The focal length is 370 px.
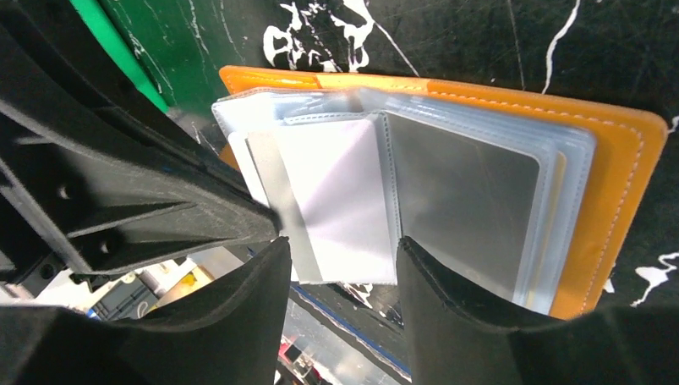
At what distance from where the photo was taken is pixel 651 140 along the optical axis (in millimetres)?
77

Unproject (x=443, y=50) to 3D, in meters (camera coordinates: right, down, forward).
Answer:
(0.029, -0.039, 0.100)

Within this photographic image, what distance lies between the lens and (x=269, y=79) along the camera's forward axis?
152 mm

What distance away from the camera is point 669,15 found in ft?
0.215

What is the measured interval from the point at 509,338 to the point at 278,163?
0.109 m

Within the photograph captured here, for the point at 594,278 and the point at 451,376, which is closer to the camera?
the point at 451,376

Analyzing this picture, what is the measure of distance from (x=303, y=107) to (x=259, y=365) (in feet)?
0.277

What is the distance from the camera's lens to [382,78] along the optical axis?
11.9 cm

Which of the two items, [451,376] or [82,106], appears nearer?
[451,376]

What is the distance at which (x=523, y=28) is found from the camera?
0.083m

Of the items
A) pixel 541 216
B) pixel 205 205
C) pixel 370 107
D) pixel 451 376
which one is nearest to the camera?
pixel 451 376

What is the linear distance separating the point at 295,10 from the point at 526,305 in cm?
13.4

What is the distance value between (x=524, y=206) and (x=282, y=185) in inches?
3.43

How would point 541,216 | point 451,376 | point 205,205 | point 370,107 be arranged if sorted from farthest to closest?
1. point 205,205
2. point 370,107
3. point 541,216
4. point 451,376

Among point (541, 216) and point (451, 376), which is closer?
point (451, 376)

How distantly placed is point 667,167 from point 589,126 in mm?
19

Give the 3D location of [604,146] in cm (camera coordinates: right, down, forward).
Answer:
(6.2, -1.1, 8.4)

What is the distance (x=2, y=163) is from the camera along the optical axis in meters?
0.121

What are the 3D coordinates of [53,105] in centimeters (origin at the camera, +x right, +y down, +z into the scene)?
(-9.3, -2.9, 12.1)

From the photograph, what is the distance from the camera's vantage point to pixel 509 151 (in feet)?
0.324

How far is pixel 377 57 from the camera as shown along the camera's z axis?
11.7 centimetres

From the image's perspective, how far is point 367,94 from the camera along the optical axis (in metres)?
0.125

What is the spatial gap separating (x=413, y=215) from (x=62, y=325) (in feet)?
0.407
